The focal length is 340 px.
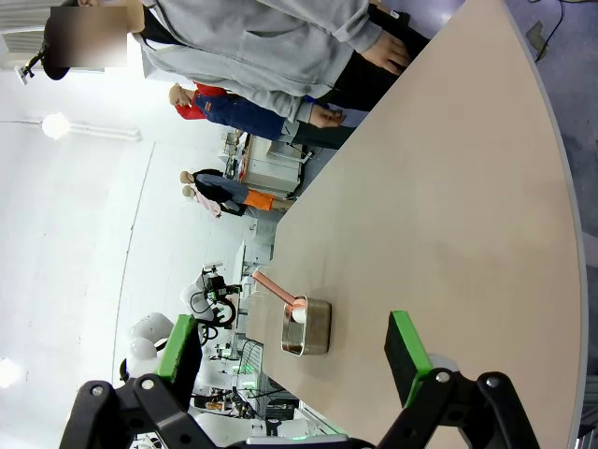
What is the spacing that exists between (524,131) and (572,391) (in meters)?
0.240

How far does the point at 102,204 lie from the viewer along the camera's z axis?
438.2cm

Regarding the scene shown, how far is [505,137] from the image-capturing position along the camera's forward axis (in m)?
0.297

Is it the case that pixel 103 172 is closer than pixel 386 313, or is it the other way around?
pixel 386 313

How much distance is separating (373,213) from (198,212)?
15.386ft

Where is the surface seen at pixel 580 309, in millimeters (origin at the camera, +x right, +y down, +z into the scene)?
(216, 60, 191)

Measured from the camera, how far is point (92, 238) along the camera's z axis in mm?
4311

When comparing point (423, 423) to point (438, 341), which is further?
point (438, 341)

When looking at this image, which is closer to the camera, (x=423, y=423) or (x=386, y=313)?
(x=423, y=423)

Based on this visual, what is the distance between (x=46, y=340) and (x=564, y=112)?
6083mm

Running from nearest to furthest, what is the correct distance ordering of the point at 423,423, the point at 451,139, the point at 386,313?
1. the point at 423,423
2. the point at 451,139
3. the point at 386,313

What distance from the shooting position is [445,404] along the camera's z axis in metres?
0.081

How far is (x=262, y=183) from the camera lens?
14.213 ft

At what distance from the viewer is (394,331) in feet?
0.410

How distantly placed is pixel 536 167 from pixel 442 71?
0.236 metres

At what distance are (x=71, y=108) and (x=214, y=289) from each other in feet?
14.097

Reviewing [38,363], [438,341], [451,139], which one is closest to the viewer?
[438,341]

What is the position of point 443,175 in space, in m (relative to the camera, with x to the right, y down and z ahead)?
(0.180, -0.070, 0.399)

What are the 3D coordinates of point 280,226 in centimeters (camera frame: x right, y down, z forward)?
(-7.5, -1.6, 129.6)

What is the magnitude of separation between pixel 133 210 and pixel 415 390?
5.141m

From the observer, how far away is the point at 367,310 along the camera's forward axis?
0.535 meters

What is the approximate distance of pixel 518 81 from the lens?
0.280 m

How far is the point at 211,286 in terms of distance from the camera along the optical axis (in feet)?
4.147
